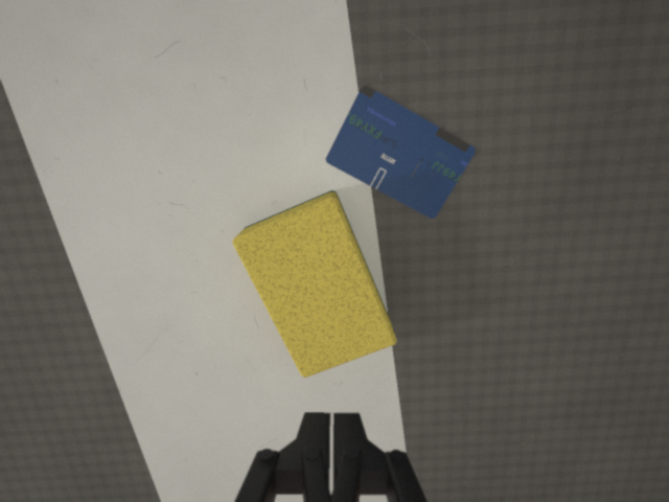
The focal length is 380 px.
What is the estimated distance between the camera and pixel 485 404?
0.308m

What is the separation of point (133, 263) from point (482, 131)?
258 millimetres

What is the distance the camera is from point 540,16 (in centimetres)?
22.8

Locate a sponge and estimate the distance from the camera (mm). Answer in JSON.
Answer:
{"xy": [316, 284], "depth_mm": 242}

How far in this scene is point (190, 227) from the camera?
0.265 metres

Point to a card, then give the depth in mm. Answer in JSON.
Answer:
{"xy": [399, 153], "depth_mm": 250}

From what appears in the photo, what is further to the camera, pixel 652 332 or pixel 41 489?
pixel 41 489

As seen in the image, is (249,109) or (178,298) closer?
(249,109)

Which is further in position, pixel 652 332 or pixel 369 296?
pixel 652 332

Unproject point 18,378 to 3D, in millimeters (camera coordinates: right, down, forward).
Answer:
(-251, 101, 300)

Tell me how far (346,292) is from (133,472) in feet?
0.850

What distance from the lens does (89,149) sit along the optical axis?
0.250 metres

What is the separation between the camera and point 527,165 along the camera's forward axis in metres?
0.254

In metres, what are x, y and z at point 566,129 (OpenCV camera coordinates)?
(0.151, -0.080, 0.247)

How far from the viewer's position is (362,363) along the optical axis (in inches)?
11.67

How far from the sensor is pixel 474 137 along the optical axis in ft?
0.815

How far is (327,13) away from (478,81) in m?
0.102

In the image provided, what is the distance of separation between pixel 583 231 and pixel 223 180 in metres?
0.254

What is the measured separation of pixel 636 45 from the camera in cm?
23.3
